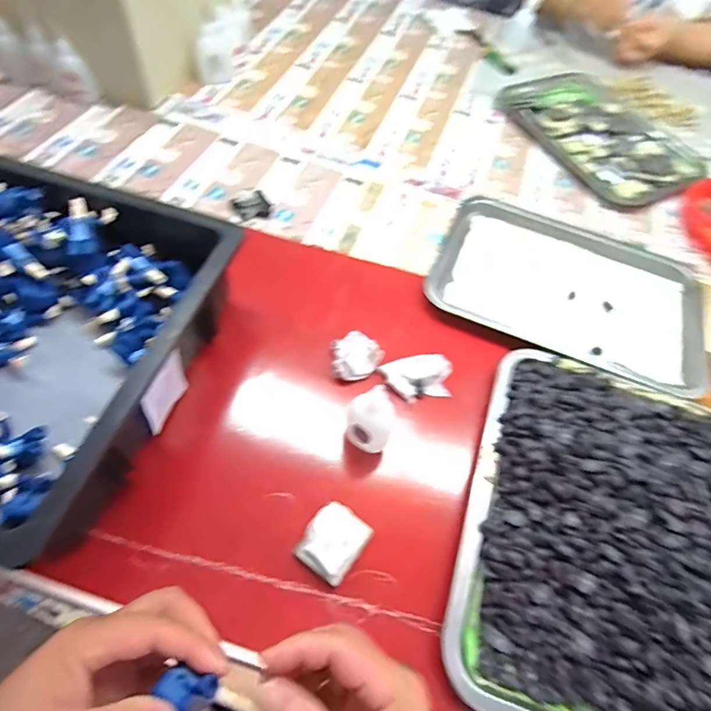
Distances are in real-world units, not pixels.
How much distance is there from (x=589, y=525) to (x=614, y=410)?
0.118 m

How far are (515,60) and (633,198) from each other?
0.400 m

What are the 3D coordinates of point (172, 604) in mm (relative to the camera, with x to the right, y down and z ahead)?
(-110, 150, 266)

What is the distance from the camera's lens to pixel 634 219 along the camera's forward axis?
24.75 inches

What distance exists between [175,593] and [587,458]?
0.330 meters

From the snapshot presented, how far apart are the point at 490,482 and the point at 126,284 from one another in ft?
1.276

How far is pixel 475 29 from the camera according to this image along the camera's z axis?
0.888 meters

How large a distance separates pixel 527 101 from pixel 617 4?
0.349 metres

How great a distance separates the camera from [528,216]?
0.608m

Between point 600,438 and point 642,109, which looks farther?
point 642,109

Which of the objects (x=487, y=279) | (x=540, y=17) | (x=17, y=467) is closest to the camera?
(x=17, y=467)

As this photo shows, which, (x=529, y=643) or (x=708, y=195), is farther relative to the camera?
(x=708, y=195)

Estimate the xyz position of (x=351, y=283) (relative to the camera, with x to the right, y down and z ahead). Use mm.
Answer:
(-5, -86, 527)

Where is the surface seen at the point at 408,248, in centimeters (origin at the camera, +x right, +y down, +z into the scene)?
(6.7, -13.4, 55.8)

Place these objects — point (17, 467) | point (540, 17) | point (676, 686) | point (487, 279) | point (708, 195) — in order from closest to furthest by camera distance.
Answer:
point (676, 686)
point (17, 467)
point (487, 279)
point (708, 195)
point (540, 17)

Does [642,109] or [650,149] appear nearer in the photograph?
[650,149]

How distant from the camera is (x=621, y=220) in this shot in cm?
62.5

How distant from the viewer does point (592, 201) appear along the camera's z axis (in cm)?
64.1

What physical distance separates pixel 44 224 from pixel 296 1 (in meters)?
0.801

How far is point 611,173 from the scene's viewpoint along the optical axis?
26.48 inches

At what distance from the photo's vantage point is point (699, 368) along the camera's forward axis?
1.573 feet

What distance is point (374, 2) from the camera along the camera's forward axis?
0.928 m

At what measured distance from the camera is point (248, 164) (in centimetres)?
62.8
